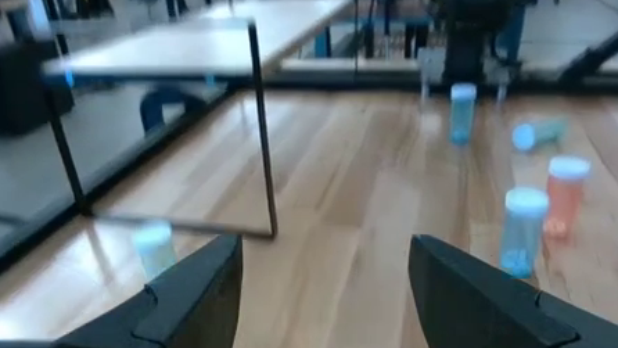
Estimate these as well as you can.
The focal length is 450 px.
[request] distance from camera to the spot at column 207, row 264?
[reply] Approximately 8.4 cm.
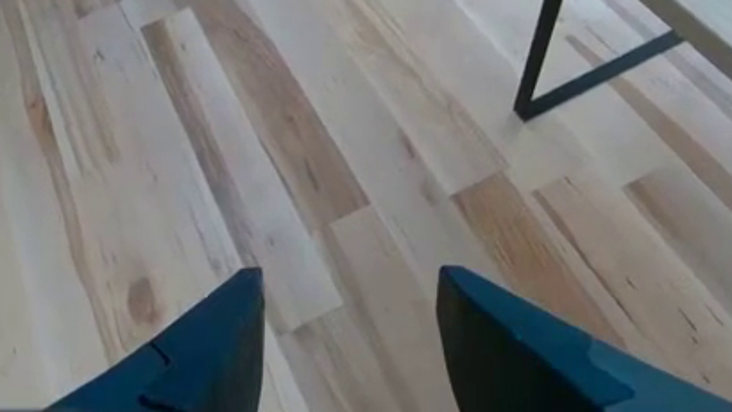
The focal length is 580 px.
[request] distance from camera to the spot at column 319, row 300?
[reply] Approximately 34.4 cm.
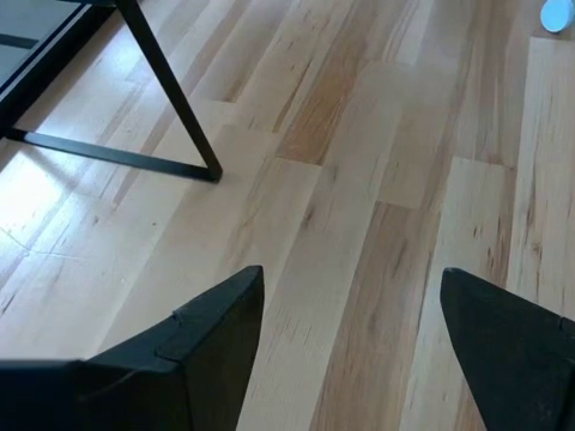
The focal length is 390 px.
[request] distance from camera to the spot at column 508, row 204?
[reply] Approximately 23.6 cm.
